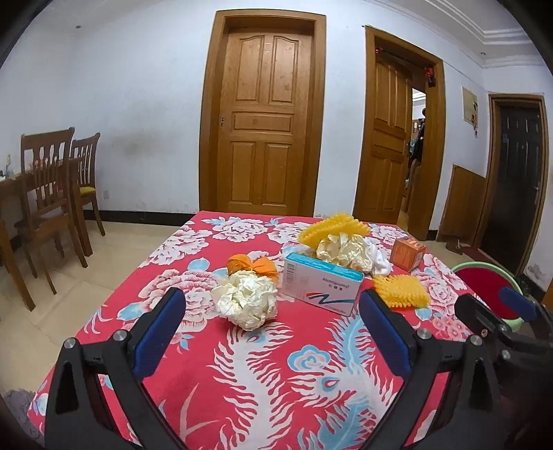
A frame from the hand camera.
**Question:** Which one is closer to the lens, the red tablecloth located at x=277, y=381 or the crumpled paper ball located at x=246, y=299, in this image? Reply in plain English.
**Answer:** The red tablecloth, by the look of it.

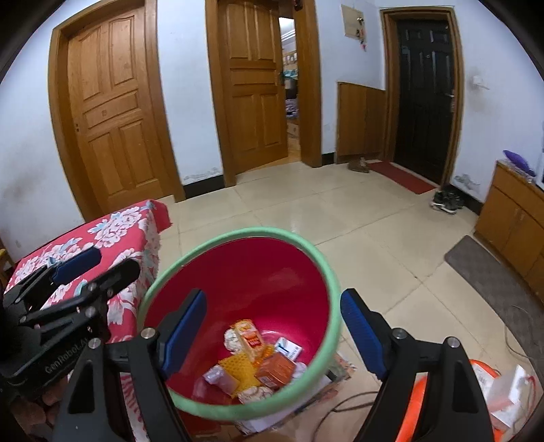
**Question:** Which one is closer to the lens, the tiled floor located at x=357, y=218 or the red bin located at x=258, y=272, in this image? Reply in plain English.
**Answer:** The red bin, by the look of it.

